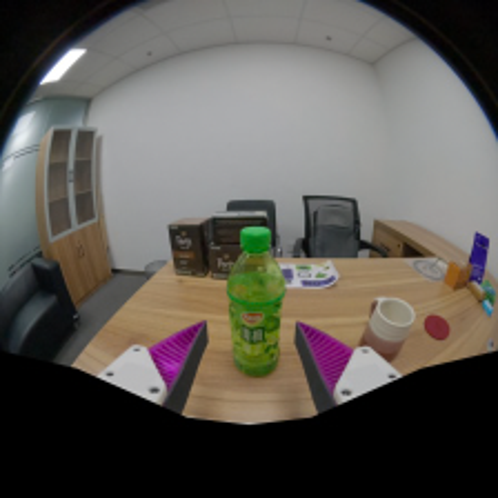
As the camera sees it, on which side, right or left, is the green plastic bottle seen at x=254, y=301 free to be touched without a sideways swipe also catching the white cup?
left

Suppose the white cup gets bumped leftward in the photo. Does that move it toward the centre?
yes

